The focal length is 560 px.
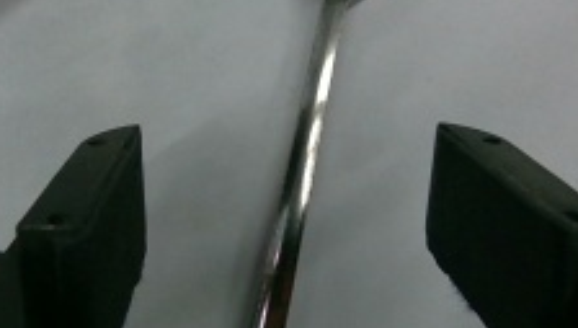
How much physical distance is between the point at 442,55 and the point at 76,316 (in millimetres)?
102

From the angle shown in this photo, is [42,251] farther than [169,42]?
No

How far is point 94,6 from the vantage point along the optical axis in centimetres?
12.0

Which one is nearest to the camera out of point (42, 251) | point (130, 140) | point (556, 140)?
point (42, 251)

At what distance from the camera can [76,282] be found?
0.211 ft

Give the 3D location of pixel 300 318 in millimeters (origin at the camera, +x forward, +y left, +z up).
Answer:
(133, -2, -36)

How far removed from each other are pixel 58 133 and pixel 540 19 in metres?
0.12

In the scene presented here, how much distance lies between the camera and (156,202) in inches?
4.93

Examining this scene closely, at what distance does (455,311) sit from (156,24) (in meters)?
0.10

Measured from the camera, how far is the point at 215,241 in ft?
0.42

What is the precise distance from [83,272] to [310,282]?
75 mm

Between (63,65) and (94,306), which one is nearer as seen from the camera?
(94,306)

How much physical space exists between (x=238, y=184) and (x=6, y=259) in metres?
0.07

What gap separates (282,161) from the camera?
0.425ft

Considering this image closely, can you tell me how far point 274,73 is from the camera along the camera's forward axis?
12.8 centimetres

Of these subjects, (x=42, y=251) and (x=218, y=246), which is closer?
(x=42, y=251)

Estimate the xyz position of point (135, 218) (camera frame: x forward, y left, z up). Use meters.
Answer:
(0.091, 0.025, -0.009)

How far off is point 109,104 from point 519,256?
3.42 inches

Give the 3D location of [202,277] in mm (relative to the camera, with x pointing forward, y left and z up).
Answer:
(128, 20, -26)

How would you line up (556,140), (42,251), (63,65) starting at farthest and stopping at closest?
(556,140)
(63,65)
(42,251)

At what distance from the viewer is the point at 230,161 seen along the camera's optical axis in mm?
127

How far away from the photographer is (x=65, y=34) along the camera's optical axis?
0.391 ft

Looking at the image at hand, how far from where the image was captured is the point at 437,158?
0.10 meters
